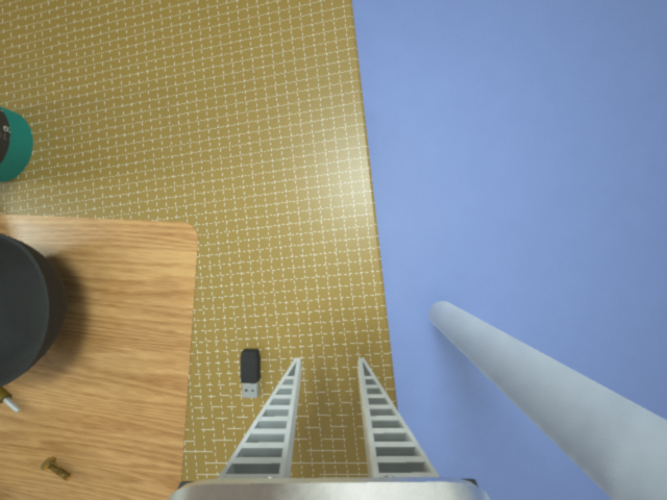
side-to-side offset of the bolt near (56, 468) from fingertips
My estimate is 235 millimeters to the left.
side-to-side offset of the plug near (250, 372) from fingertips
My estimate is 61 millimeters to the left.
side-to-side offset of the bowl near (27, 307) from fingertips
My estimate is 271 millimeters to the left.
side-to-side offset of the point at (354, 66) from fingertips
My estimate is 20 millimeters to the right.
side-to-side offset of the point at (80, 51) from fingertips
My estimate is 228 millimeters to the left.
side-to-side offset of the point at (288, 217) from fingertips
My estimate is 33 millimeters to the left.
